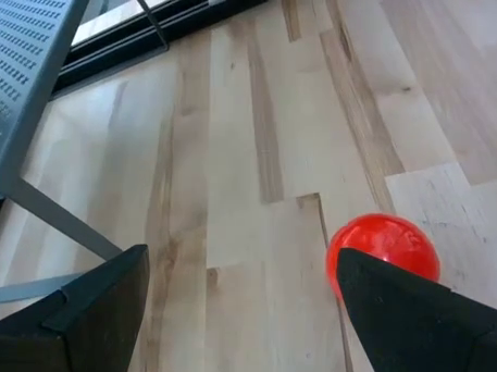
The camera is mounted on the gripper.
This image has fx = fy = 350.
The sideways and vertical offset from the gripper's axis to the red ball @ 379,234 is 7 cm right and 2 cm down.
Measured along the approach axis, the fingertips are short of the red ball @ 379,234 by 6 cm.
